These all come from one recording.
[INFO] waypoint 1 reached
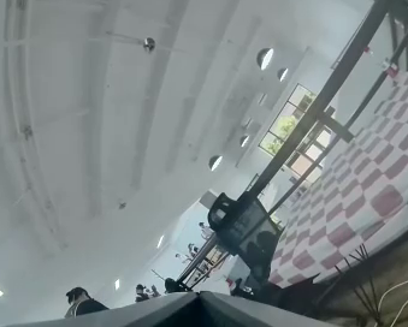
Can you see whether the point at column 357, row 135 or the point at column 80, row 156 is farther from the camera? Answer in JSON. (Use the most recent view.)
{"estimate": "point at column 80, row 156"}
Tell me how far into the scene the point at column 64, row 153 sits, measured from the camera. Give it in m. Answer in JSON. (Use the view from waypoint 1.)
{"estimate_m": 2.86}
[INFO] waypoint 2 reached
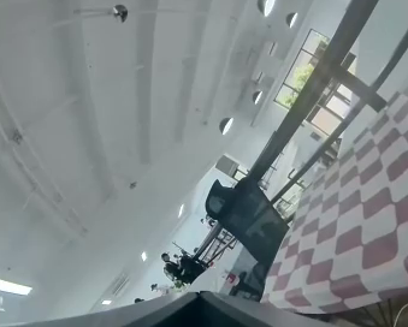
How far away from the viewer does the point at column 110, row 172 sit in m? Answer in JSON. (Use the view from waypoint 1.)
{"estimate_m": 4.09}
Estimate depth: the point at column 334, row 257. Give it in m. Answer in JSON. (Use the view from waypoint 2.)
{"estimate_m": 0.38}
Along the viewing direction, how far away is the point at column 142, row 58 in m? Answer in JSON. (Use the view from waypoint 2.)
{"estimate_m": 3.57}
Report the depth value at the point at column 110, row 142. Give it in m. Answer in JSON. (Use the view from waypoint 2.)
{"estimate_m": 3.79}
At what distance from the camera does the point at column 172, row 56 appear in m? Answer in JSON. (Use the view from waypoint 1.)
{"estimate_m": 3.78}
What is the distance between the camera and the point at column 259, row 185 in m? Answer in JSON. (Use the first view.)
{"estimate_m": 1.42}
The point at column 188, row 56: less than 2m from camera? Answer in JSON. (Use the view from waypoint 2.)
{"estimate": false}
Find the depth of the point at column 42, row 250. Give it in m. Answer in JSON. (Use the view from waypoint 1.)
{"estimate_m": 2.89}
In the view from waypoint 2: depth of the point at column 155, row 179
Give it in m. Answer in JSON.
{"estimate_m": 5.27}
